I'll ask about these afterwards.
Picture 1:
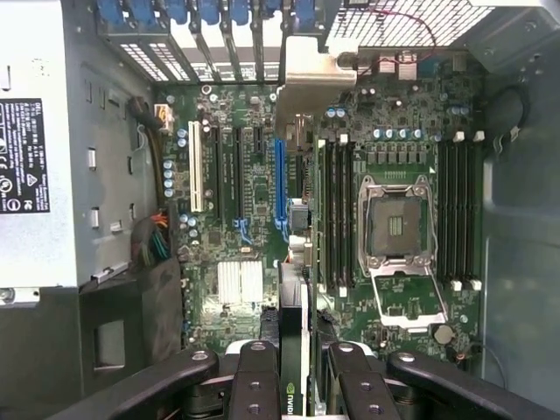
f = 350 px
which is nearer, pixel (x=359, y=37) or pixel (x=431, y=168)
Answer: pixel (x=359, y=37)
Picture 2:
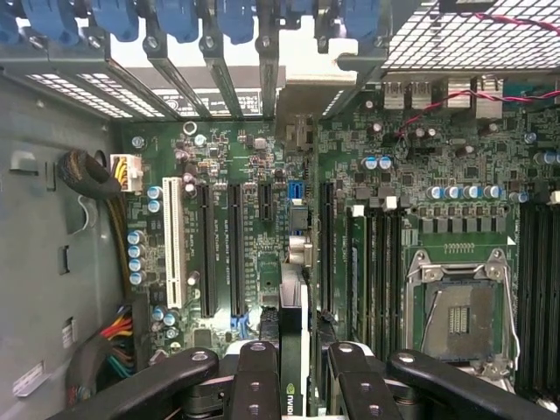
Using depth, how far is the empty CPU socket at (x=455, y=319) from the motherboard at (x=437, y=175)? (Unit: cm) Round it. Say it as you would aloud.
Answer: ten centimetres
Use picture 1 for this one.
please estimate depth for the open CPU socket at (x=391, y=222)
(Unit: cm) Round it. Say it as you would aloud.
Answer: thirty-five centimetres
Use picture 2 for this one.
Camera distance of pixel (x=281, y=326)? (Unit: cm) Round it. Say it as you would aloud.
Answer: thirteen centimetres
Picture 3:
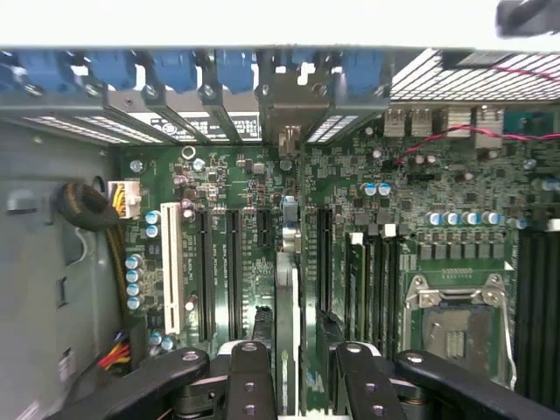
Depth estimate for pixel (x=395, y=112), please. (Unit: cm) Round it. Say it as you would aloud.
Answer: twenty-two centimetres
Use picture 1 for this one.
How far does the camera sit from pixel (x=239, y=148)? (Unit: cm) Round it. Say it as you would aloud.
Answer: thirty-four centimetres
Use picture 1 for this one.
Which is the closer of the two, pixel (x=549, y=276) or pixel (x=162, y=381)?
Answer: pixel (x=162, y=381)
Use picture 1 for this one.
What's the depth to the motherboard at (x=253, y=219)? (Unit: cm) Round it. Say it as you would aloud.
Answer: thirty-four centimetres
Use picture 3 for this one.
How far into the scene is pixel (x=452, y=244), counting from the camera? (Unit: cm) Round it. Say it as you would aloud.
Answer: twenty-four centimetres
